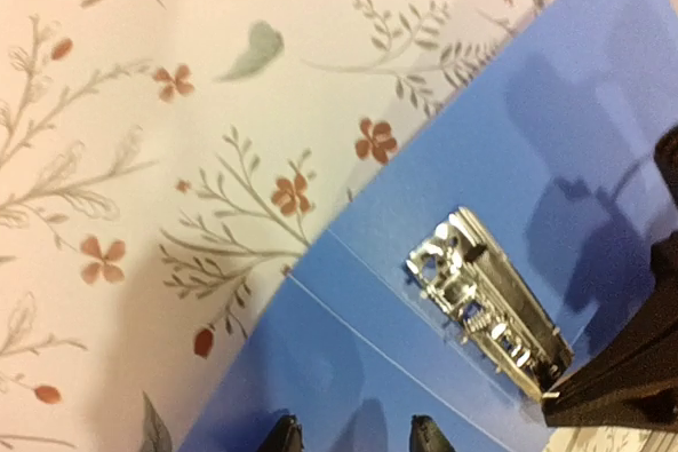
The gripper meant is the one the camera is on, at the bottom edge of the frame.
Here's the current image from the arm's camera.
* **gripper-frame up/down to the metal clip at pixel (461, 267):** Up 18 mm
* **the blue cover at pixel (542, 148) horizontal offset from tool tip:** Right 89 mm
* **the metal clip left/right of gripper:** Right
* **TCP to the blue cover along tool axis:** 108 mm
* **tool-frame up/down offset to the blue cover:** Up 53 mm
